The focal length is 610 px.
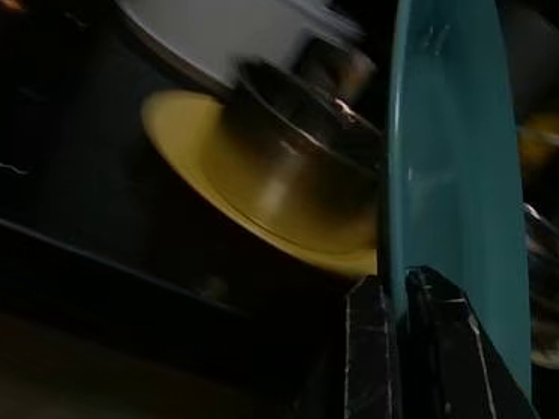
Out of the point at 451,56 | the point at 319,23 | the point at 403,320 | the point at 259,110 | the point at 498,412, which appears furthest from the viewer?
the point at 319,23

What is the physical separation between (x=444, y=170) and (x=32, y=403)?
249 mm

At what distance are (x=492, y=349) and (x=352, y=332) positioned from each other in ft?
0.06

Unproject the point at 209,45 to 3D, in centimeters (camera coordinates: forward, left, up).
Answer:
(55.3, 6.1, 14.6)

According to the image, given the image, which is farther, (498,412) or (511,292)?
(511,292)

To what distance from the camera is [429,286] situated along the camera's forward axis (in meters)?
0.09

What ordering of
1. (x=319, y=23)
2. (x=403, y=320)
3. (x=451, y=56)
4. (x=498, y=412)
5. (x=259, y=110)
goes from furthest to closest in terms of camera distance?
(x=319, y=23)
(x=259, y=110)
(x=451, y=56)
(x=403, y=320)
(x=498, y=412)

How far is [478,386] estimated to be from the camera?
72 millimetres

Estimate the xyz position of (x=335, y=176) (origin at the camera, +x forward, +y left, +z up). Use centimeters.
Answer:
(35.6, -3.3, 2.0)

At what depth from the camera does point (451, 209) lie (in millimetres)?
216

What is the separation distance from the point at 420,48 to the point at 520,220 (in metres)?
0.09

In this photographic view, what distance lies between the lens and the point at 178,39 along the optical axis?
56.2 centimetres

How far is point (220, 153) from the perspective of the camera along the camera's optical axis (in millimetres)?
375

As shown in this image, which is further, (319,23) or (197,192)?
(319,23)

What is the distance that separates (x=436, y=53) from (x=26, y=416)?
0.919ft

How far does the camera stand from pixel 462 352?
7.8cm

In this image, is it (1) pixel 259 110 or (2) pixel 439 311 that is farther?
(1) pixel 259 110

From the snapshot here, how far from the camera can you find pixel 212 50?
1.818 feet

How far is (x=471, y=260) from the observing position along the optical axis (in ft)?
0.74

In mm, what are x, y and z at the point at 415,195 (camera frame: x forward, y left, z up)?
(189, -43, 5)

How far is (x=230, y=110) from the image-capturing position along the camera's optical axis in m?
0.38

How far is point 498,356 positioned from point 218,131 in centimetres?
32.0

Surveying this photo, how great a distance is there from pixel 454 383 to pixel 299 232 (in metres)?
0.30
